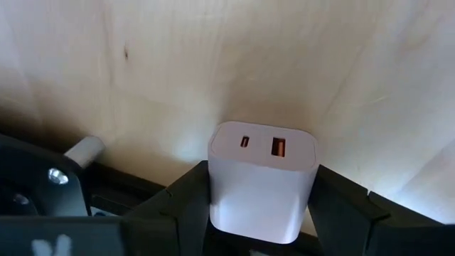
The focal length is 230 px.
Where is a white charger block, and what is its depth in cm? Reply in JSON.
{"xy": [263, 156], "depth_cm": 8.4}
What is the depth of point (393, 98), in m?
0.085
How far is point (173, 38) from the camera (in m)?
0.087
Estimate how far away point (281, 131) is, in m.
0.096
